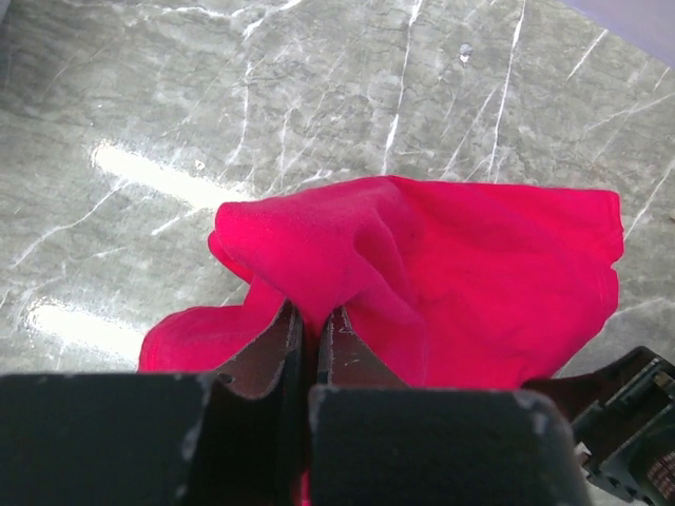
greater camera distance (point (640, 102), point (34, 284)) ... point (640, 102)
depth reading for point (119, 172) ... 0.319 meters
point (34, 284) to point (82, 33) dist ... 0.194 meters
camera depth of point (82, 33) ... 0.310 meters
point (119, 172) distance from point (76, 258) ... 0.075 meters
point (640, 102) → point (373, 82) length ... 0.277 meters
